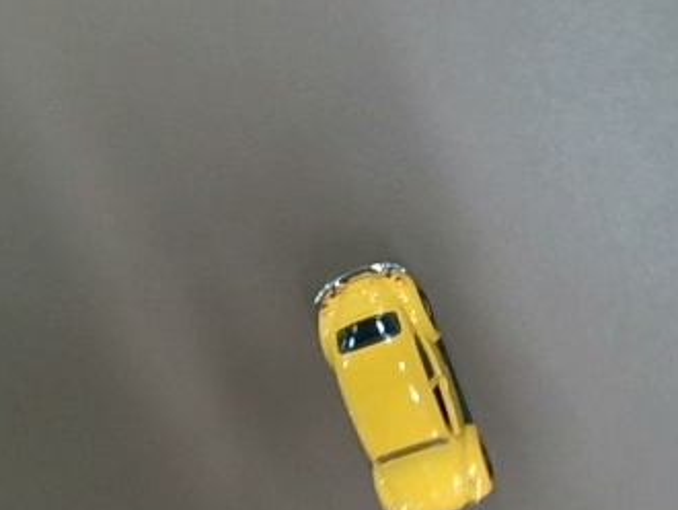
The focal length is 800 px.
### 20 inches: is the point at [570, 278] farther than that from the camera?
no

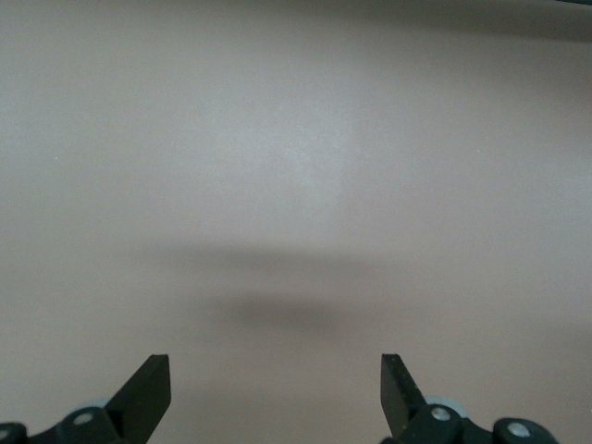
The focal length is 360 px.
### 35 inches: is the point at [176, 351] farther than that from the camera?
no

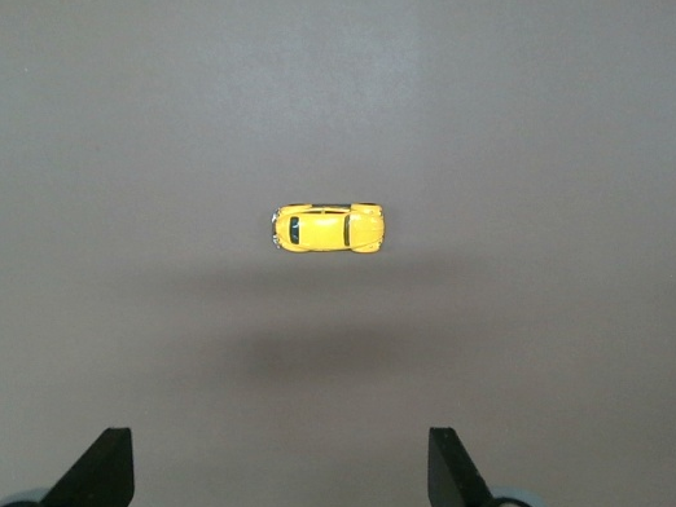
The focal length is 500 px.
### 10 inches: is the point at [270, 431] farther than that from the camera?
yes

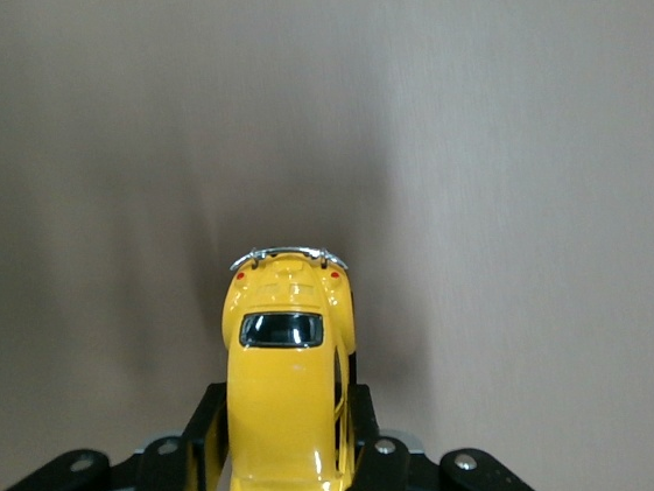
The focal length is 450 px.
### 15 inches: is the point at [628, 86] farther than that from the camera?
no

